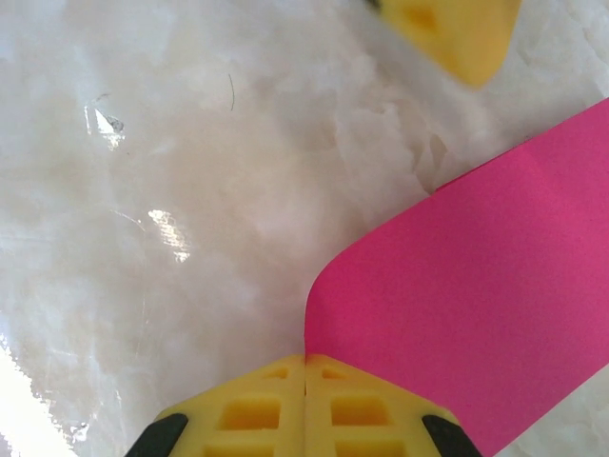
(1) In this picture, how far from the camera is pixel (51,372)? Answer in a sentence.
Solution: The camera sees pixel (51,372) at a depth of 0.107 meters.
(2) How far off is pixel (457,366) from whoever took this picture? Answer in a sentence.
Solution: In this image, the depth of pixel (457,366) is roughly 0.126 meters.
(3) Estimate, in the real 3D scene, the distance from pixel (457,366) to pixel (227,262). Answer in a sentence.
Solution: The straight-line distance between pixel (457,366) and pixel (227,262) is 0.085 meters.
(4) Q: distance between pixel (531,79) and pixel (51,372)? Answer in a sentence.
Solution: The distance separating pixel (531,79) and pixel (51,372) is roughly 0.220 meters.
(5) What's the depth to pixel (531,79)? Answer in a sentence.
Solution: The depth at pixel (531,79) is 0.171 meters.
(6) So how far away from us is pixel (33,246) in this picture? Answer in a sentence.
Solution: The distance from the camera to pixel (33,246) comes out to 0.110 meters.
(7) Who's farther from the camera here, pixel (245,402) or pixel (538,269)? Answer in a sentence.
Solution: Between pixel (245,402) and pixel (538,269), the greater distance from the camera belongs to pixel (538,269).
